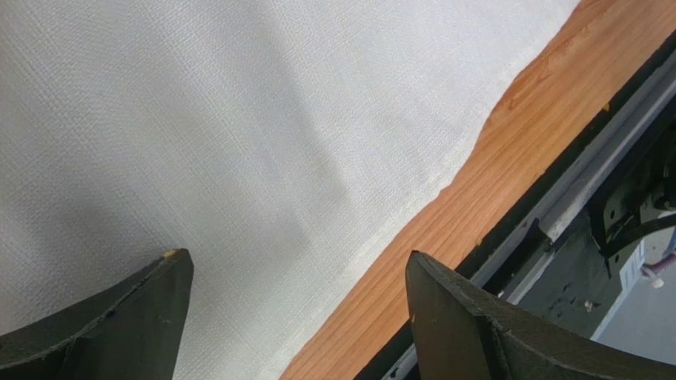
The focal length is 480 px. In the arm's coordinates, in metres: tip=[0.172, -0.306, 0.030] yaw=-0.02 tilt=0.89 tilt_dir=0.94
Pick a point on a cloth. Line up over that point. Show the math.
Cloth: at (250, 80)
Where the gripper would land: (255, 247)
Offset right in the picture ~ -0.002 m
Offset up in the picture ~ 0.057 m
Picture right, in the arm's axes = (cos(yaw), sin(yaw)) = (cos(-0.02), sin(-0.02)) = (1.000, -0.020)
Picture up, in the arm's axes = (-sin(yaw), cos(yaw)) = (0.020, 1.000)
Move = offset right * picture right + offset up * picture up = -0.002 * (1.000, -0.020) + 0.057 * (0.020, 1.000) = (-0.001, 0.057) m
New position = tip + move = (0.172, -0.306) + (-0.001, 0.057) = (0.171, -0.249) m
Length of the move = sqrt((-0.001)**2 + 0.057**2) = 0.057 m
Lined up to begin with (within 0.02 m)? 0.057 >= 0.02, so no
